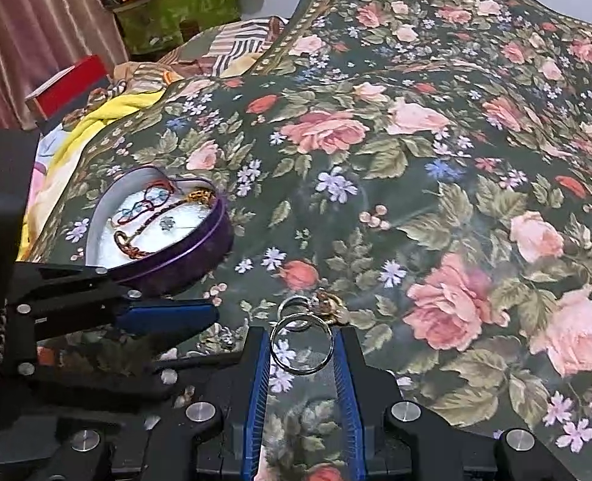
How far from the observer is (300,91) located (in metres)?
0.321

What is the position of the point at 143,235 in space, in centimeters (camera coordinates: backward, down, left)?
(-23.5, -0.4, 10.1)

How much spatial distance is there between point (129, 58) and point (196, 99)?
1631 mm

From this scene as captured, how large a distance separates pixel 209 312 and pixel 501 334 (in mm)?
154

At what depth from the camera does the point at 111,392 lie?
0.396 feet

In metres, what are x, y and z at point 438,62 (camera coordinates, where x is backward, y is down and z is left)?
(-0.461, -0.250, -0.199)

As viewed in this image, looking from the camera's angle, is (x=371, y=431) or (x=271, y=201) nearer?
(x=371, y=431)

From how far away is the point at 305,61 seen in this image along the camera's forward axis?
0.532m

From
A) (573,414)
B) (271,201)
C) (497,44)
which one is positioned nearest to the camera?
(573,414)

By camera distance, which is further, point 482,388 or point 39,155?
point 39,155

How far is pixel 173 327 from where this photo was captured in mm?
193

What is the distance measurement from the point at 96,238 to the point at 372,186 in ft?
0.612

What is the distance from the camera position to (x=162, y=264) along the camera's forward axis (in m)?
0.212

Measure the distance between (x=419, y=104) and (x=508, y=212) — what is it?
5.49 inches

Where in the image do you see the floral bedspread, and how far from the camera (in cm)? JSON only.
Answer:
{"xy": [491, 211], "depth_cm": 19.9}

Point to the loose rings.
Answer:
(323,303)

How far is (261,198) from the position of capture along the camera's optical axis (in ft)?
0.859

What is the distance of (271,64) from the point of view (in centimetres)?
54.7

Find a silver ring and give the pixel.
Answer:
[302, 347]

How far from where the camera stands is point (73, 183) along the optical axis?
1.172ft
